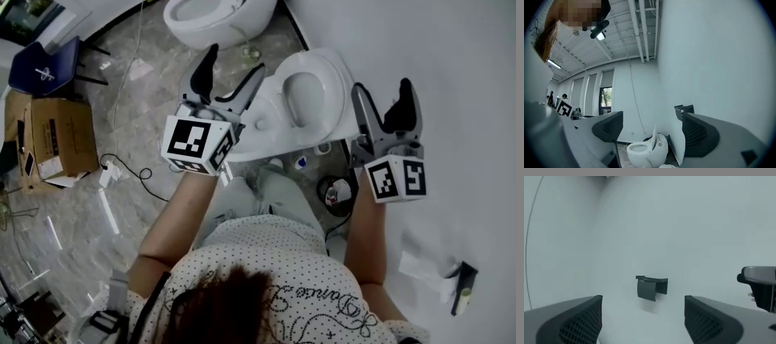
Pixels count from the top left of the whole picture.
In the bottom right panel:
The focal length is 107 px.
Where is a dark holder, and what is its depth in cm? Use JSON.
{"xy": [650, 288], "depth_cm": 57.4}
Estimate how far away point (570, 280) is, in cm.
114.2
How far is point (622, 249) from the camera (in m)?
0.952
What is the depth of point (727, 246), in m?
0.482
